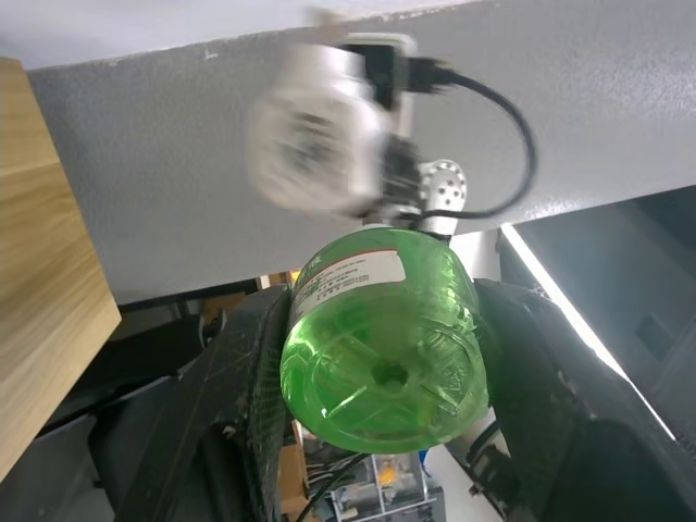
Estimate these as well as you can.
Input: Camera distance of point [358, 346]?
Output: around 7.6 centimeters
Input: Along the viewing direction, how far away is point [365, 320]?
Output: around 7.4 centimeters
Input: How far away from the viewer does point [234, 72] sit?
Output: around 56.6 centimeters
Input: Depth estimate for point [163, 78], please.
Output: around 55.6 centimeters
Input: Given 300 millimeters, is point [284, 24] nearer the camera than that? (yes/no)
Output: no
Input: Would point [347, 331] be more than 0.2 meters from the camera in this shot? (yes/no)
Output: no
